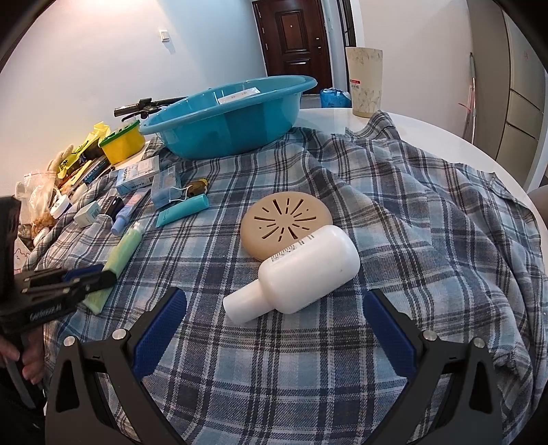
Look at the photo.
Query: Give the pixel coordinates of a tan slotted disc.
Result: (284, 226)
Query: Is distance camera to the spot at (404, 137) smaller than 64 cm? (yes/no)
Result: yes
Query: Where in the image do you see a white bottle, and how far from the camera (in centimeters)?
Result: (308, 270), 11.7 cm
Query: The spot at (125, 186) is how far from the camera?
Result: roughly 28.9 cm
